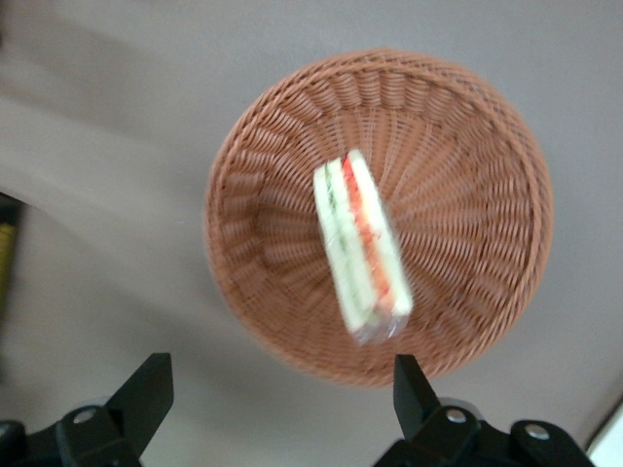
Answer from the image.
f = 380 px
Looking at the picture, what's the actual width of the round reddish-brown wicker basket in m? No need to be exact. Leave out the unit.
0.29
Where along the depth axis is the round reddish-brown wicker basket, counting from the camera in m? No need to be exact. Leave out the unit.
0.33
